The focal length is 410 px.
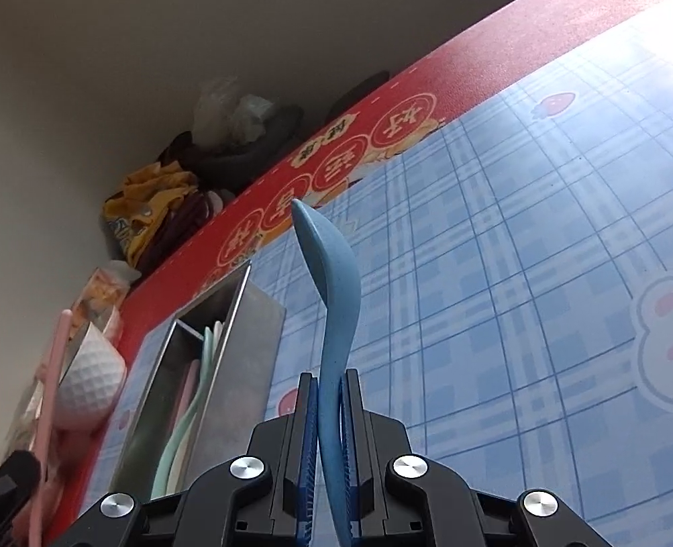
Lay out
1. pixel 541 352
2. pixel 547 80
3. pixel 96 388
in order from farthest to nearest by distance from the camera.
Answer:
pixel 96 388, pixel 547 80, pixel 541 352

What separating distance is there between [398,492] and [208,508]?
0.037 metres

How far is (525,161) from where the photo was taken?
195mm

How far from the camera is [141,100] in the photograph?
1.173 m

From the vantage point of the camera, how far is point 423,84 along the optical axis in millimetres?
365

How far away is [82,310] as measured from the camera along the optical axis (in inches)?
27.21

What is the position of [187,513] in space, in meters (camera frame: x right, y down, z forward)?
(-0.027, 0.044, 0.063)

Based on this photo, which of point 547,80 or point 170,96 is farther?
point 170,96

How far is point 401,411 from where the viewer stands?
0.155 m

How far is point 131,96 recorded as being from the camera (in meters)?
1.161

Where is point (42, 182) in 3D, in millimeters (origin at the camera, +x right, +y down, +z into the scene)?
(-752, -241, 854)

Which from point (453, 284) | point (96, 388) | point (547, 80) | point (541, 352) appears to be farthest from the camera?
point (96, 388)

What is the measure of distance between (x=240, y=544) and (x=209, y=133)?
1093 mm

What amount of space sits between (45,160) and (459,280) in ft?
3.718

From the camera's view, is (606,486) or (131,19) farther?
(131,19)

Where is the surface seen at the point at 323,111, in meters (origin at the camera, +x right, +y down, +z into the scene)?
(-0.038, -0.481, 1.170)

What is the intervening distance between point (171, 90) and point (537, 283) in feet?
4.294

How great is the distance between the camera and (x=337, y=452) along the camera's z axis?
0.099m

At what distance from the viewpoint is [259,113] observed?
96.3 centimetres

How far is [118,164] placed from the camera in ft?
3.571

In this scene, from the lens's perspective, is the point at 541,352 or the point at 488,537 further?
the point at 541,352

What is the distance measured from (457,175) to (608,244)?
11.5 cm

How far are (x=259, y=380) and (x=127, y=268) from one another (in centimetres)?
70.8
